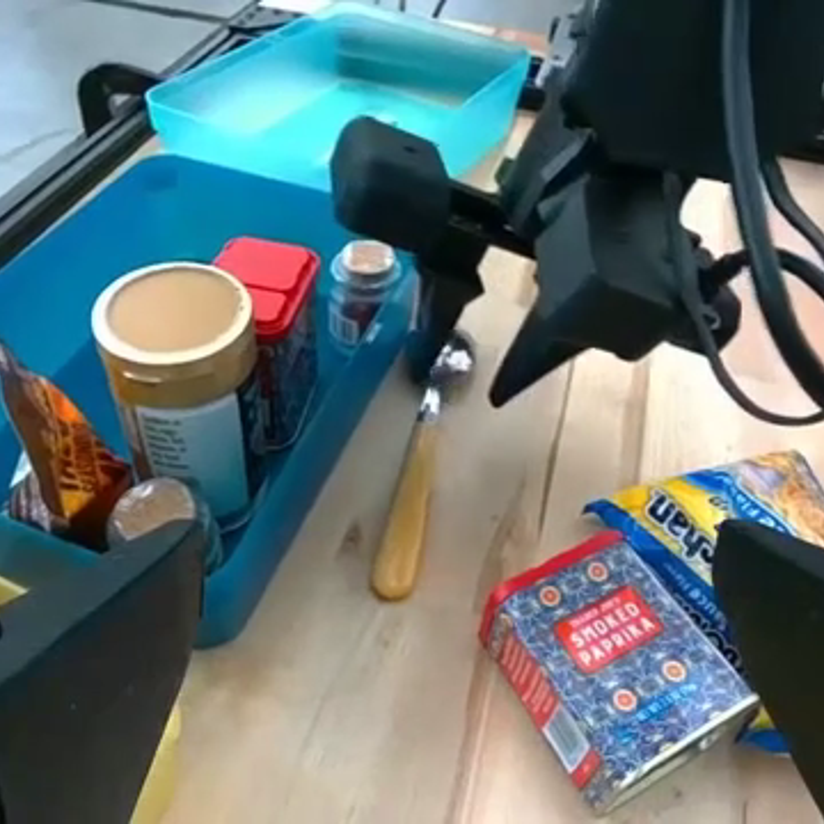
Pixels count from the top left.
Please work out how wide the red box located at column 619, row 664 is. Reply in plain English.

Somewhere near 70 mm.

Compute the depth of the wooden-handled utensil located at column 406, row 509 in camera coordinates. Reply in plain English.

It's about 353 mm away.

